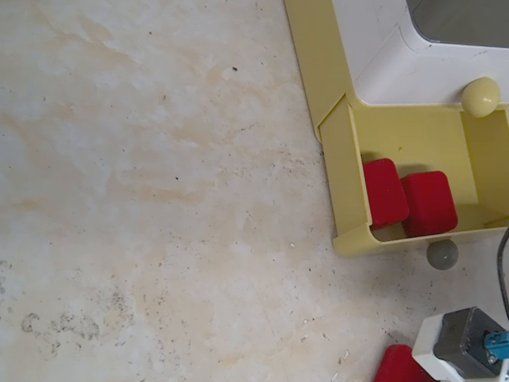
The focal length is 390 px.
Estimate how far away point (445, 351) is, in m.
0.227
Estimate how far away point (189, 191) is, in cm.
31.5
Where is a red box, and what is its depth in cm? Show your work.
Location: (433, 216)
Endpoints: (424, 172), (432, 234)
Size in the image = √((432 − 424)² + (234 − 172)²) = 63 px
Actual size ≈ 5.6 cm
Depth = focal length × actual size / size in the image = 390 × 5.6 / 63 = 34.7 cm
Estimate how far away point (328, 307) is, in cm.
34.5
